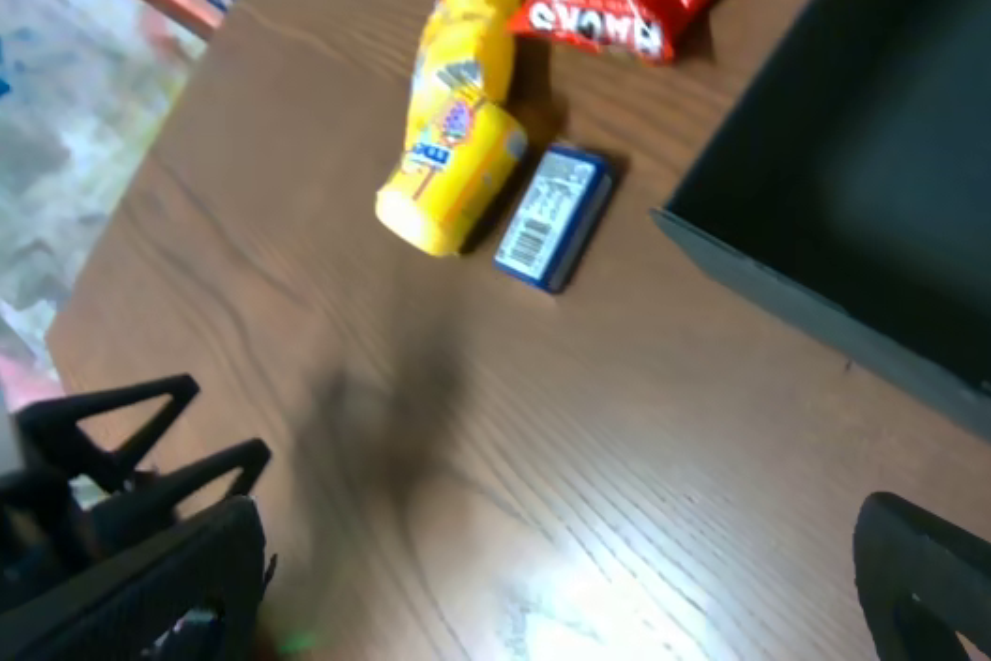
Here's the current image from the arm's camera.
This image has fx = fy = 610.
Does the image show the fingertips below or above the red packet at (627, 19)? Below
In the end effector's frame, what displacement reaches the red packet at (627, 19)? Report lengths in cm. Right by 3.9 cm / up by 8.2 cm / forward by 28.3 cm
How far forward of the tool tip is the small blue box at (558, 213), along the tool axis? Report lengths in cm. Approximately 25.0 cm
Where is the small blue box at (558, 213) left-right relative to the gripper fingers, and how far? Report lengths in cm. Right by 0.3 cm
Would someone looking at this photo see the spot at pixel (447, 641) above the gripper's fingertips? No
